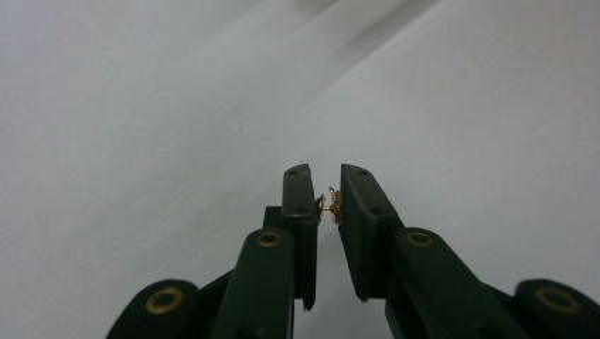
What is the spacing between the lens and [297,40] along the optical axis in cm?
17.2

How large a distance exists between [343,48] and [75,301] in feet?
0.577

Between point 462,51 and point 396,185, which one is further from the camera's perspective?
point 462,51

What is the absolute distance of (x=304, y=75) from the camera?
164 millimetres

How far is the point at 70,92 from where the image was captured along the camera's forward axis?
0.165m

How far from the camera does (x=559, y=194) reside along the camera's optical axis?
139mm

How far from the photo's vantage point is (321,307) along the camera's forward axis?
12.6cm

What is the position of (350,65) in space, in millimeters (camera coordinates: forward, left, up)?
(165, -27, 56)

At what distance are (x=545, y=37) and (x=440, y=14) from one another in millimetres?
57

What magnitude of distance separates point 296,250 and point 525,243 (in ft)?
0.373

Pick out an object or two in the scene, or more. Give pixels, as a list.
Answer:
- gold-coloured trinket [331,208]

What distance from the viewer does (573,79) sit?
0.158 meters

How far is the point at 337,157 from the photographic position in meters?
0.148

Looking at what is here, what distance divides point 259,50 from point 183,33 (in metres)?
0.047

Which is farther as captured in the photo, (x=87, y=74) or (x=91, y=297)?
(x=87, y=74)

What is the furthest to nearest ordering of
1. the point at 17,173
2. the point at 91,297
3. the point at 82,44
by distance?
1. the point at 82,44
2. the point at 17,173
3. the point at 91,297

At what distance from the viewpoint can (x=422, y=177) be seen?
0.471ft

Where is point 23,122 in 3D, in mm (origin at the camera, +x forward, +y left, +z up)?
(160, 145, 25)
